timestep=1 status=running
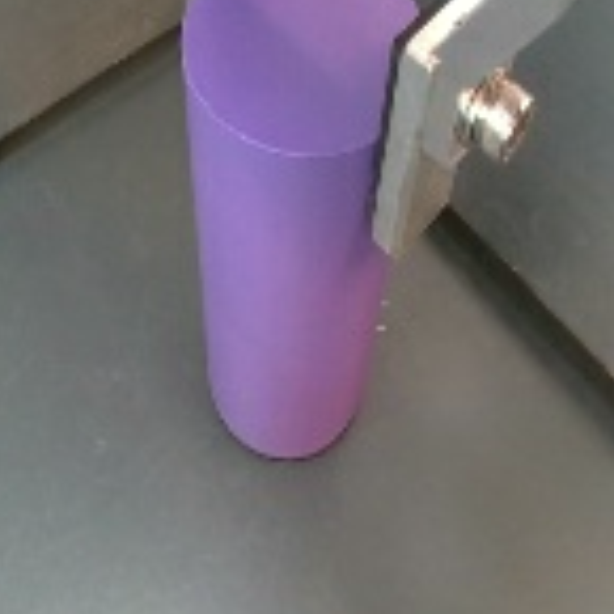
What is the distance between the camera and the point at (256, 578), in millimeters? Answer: 191 millimeters
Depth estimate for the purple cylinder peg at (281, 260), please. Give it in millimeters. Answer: 146 millimeters
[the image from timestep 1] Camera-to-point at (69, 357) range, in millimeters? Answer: 215 millimeters
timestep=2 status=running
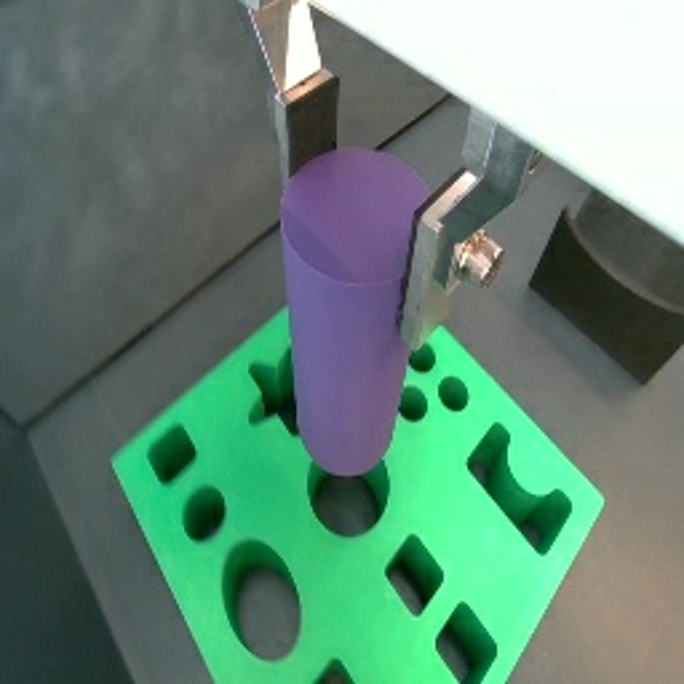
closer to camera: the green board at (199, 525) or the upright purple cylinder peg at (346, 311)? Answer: the upright purple cylinder peg
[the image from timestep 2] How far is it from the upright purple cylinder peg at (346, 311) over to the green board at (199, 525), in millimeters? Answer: 207 millimeters
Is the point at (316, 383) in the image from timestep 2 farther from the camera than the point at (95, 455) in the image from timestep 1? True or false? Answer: false
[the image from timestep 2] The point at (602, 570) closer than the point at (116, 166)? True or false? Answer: true
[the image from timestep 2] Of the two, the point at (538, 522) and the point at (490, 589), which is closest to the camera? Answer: the point at (490, 589)
